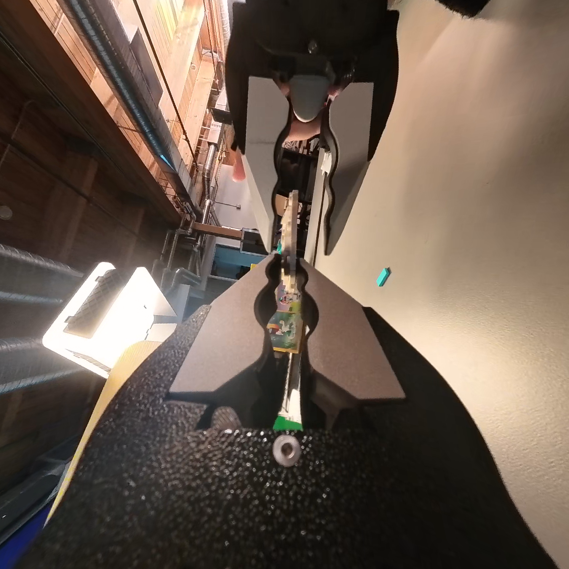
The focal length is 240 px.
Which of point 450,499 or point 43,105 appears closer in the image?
point 450,499

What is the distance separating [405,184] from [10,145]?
3.61 m

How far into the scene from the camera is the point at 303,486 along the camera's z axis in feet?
0.15

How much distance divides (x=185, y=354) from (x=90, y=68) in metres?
4.57

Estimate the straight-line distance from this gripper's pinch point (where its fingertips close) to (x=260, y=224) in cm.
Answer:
3.5

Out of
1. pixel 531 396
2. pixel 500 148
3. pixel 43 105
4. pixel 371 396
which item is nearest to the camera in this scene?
pixel 371 396

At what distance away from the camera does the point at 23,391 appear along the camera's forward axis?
8.384ft

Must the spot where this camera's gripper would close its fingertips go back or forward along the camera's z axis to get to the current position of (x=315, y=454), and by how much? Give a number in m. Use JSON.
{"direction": "back", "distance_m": 0.103}

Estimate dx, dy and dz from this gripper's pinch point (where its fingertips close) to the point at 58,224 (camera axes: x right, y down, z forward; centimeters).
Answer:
(-257.4, -67.2, 256.7)

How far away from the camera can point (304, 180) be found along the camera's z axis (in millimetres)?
2278

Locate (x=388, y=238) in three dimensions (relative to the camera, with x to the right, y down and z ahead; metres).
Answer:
(0.096, -0.043, 0.222)

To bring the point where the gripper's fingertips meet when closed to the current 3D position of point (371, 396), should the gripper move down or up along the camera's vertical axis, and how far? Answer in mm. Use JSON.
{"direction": "down", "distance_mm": 45}

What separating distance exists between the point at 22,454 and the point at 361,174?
13.889 feet

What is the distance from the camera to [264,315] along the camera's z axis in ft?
0.34

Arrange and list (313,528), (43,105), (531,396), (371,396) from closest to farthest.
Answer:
(313,528) < (371,396) < (531,396) < (43,105)

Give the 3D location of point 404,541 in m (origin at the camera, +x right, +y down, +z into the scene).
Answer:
(0.020, 0.042, 0.039)

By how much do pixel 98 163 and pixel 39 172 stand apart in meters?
0.79

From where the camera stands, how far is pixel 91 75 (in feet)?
9.59

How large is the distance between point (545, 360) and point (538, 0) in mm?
168

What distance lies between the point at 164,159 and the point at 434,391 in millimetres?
4481

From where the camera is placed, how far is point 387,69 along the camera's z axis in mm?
133

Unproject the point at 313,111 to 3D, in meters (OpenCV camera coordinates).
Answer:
(0.020, -0.122, 0.168)

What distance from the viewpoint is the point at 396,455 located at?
4.9 cm

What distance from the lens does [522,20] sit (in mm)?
121

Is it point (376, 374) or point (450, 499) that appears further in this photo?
point (376, 374)

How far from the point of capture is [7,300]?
194.3 cm
